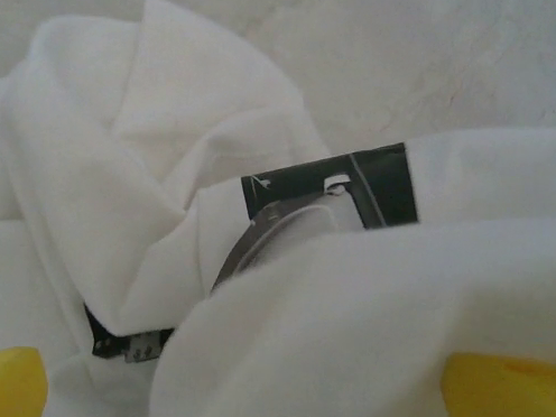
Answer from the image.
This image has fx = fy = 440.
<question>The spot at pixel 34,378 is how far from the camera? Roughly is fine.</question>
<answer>9 cm.</answer>
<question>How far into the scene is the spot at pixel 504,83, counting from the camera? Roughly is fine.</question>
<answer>39 cm.</answer>
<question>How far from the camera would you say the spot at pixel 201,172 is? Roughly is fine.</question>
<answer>18 cm.</answer>
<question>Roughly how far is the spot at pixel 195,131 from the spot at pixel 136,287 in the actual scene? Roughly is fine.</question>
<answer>7 cm.</answer>
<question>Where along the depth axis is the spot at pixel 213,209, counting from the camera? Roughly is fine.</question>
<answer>17 cm.</answer>
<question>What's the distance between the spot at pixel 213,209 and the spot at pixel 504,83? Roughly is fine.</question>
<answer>33 cm.</answer>
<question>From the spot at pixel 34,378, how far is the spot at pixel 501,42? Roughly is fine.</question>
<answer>44 cm.</answer>
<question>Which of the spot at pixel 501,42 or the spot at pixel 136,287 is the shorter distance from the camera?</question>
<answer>The spot at pixel 136,287.</answer>
